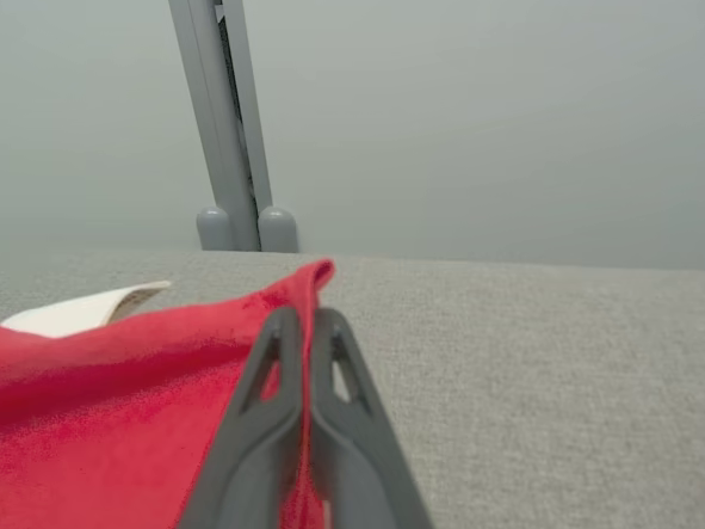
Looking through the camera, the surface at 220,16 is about 52.0 centimeters away.
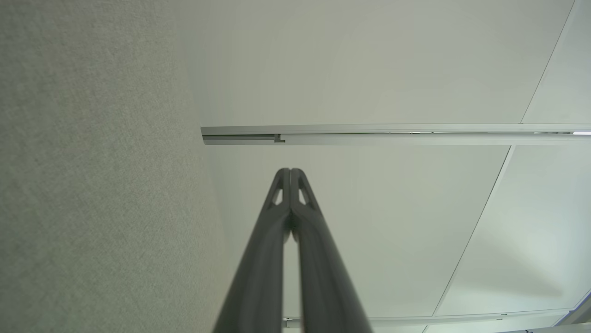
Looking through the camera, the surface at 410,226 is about 86.2 centimeters away.
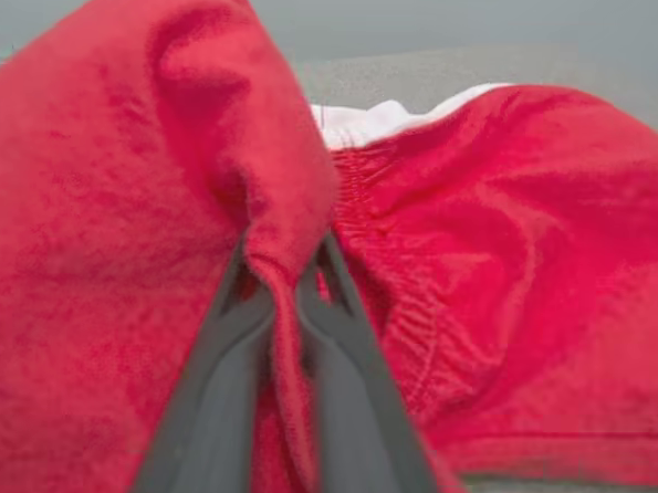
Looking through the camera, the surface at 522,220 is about 17.6 centimeters away.
